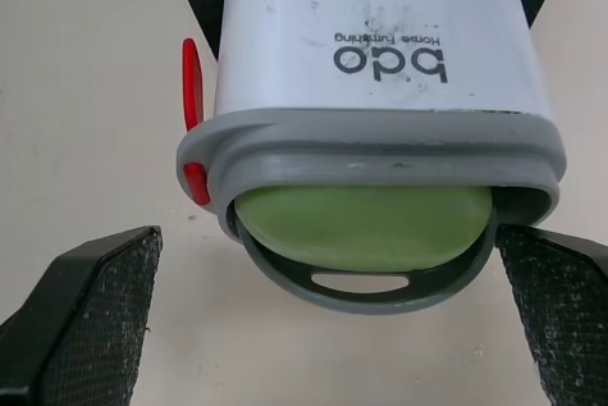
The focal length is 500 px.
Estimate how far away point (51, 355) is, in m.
0.059
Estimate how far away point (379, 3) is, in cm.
9.0
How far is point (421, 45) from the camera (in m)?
0.086
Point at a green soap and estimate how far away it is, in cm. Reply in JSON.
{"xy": [364, 229], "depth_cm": 8.7}
